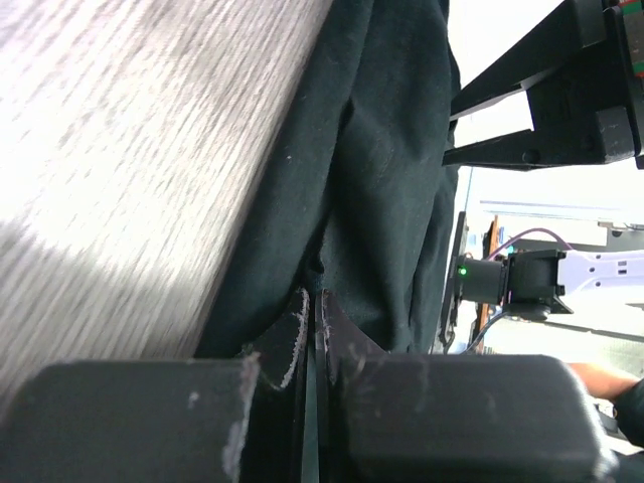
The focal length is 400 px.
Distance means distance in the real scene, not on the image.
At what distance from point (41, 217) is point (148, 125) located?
0.098ft

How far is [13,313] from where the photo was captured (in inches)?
2.54

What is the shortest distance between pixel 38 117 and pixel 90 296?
3.3 cm

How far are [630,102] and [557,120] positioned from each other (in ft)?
0.167

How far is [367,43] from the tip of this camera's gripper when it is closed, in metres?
0.106

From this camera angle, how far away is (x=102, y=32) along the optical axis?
0.242ft

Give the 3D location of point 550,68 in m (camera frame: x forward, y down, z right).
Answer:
(0.184, -0.083, 0.108)

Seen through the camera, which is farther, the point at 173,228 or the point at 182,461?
the point at 173,228

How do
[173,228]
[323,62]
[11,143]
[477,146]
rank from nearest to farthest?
[11,143]
[173,228]
[323,62]
[477,146]

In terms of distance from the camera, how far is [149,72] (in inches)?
3.31

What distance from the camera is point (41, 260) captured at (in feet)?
0.221

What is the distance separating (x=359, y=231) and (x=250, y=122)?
6.7cm

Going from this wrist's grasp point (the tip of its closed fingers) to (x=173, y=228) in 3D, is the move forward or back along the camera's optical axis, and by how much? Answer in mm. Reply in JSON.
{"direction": "back", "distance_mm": 55}

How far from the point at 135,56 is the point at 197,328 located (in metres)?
0.066

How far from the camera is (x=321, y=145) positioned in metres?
0.140

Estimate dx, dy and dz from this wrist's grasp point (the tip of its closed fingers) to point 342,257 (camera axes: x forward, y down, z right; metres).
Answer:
(0.015, -0.013, 0.011)

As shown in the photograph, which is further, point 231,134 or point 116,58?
point 231,134

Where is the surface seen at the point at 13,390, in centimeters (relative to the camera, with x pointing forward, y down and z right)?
(6.6, 2.5, -5.2)

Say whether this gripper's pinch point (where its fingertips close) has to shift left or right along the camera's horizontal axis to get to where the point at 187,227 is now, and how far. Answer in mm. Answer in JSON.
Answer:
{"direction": "left", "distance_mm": 30}

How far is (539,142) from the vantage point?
0.197 metres

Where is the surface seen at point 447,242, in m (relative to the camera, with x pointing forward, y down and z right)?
(0.359, -0.002, 0.113)

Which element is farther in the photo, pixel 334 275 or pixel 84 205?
pixel 334 275

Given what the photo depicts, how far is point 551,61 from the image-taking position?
0.591 ft

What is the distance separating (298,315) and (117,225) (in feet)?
0.170

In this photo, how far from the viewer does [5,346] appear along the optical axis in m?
0.064

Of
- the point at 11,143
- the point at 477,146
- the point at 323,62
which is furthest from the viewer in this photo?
the point at 477,146

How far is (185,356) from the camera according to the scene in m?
0.103
